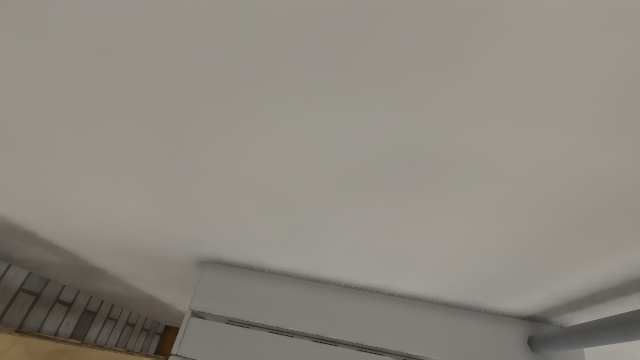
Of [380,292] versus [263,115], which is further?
[380,292]

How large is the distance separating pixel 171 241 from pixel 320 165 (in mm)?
307

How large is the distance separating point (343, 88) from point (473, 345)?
0.410 m

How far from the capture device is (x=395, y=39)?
0.136 meters

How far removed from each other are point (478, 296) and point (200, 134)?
1.202 feet

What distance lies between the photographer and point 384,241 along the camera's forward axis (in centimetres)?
31.1

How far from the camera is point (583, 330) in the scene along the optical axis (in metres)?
0.332

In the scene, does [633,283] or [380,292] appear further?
[380,292]

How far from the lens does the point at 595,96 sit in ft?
0.463

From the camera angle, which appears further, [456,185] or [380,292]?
[380,292]

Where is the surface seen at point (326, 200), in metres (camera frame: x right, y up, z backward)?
(0.005, -0.016, -0.264)

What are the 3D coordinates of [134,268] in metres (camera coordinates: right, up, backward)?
(-0.359, -0.171, -0.639)

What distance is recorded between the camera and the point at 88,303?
3.978ft

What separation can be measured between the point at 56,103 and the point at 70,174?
122mm

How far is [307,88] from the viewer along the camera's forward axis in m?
0.167

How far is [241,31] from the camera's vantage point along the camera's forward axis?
0.479 feet

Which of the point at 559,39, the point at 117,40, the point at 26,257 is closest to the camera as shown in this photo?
the point at 559,39

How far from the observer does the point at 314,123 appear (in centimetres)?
18.9

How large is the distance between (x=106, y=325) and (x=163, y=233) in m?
1.233

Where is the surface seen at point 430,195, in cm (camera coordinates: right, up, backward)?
(7.7, -1.1, -23.0)

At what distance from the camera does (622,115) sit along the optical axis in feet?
0.481

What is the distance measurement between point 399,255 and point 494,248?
0.289 feet

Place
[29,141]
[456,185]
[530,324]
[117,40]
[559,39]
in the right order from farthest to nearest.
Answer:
[530,324]
[29,141]
[456,185]
[117,40]
[559,39]
